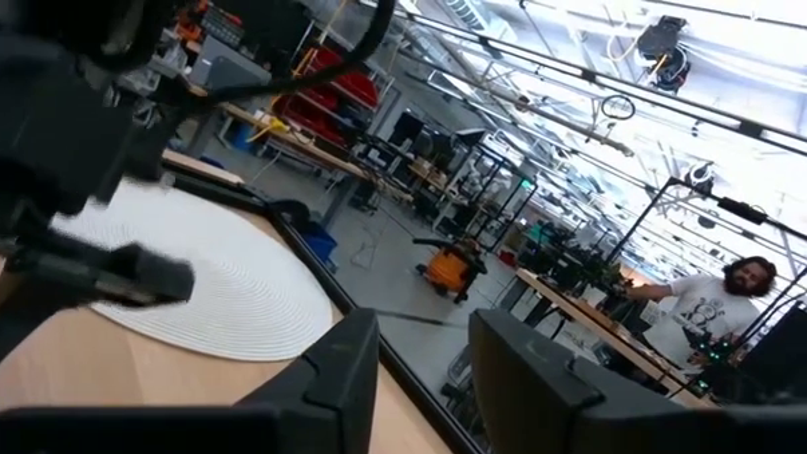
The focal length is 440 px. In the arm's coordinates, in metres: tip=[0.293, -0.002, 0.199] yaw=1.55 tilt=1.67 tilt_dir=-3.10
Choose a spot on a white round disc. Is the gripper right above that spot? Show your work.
White round disc: at (220, 281)
Where the gripper would land: below the image
Error right in the image ~ -0.115 m
Error up in the image ~ 0.372 m
Image right, in the arm's axes = (cos(yaw), sin(yaw)) = (cos(1.55), sin(1.55)) = (0.021, 1.000)
Image up, in the arm's axes = (-sin(yaw), cos(yaw)) = (-1.000, 0.021)
Move = error right * image right + error up * image up = -0.115 * (0.021, 1.000) + 0.372 * (-1.000, 0.021) = (-0.374, -0.107) m
Goal = tip + move = (0.293, -0.002) + (-0.374, -0.107) = (-0.081, -0.109) m
Distance to move = sqrt((-0.374)**2 + (-0.107)**2) = 0.389 m
Lined up (within 0.02 m)? 0.389 >= 0.02, so no
